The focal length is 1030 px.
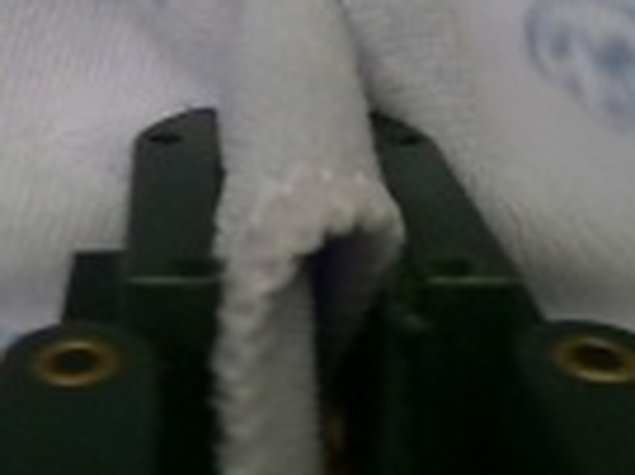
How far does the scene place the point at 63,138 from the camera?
0.387ft

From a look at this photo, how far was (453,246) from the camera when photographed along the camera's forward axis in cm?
8.1

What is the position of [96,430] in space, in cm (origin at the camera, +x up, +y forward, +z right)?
(-1.2, 6.3, -1.4)

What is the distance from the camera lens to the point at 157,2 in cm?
11.9

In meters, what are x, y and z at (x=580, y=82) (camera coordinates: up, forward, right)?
(0.020, 0.134, 0.033)

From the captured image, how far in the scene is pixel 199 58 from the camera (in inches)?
4.56

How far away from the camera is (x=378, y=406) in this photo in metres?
0.08

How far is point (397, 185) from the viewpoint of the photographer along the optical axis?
91mm

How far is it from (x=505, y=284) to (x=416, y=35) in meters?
0.04

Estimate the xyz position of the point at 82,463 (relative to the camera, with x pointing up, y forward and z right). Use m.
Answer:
(-0.013, 0.060, -0.014)

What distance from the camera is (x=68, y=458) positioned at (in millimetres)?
60

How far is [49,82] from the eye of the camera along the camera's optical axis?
119 mm

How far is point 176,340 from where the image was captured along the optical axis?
76 millimetres

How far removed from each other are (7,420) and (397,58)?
6.4cm
